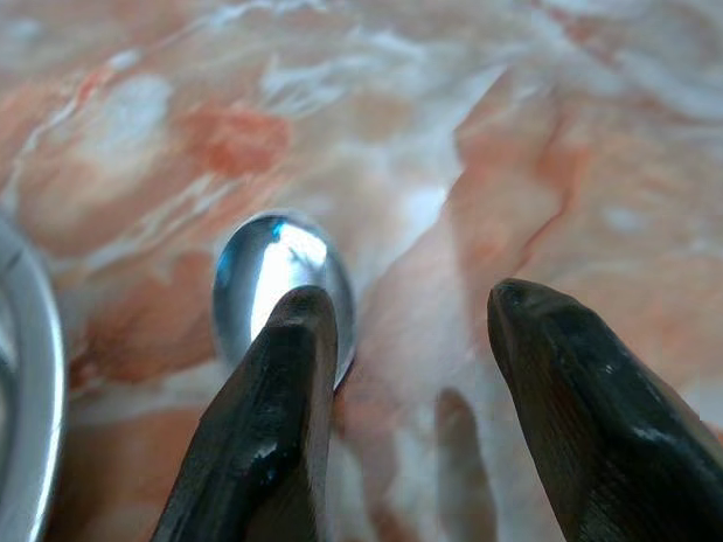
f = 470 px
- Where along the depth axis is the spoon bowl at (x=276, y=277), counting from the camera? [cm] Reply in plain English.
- Depth: 13.2 centimetres.
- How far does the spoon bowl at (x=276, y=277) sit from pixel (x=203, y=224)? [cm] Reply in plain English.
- The distance is about 5.3 centimetres.
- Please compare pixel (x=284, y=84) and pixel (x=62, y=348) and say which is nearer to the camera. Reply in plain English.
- Pixel (x=62, y=348) is in front.
